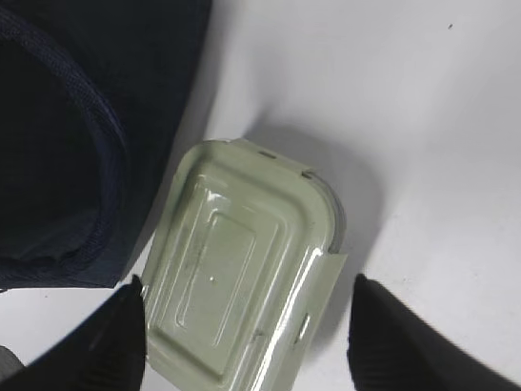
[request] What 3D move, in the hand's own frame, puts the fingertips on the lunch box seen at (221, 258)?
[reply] left: 1.1 cm; down: 5.5 cm; forward: 12.1 cm
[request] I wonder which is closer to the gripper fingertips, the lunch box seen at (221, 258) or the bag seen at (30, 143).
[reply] lunch box
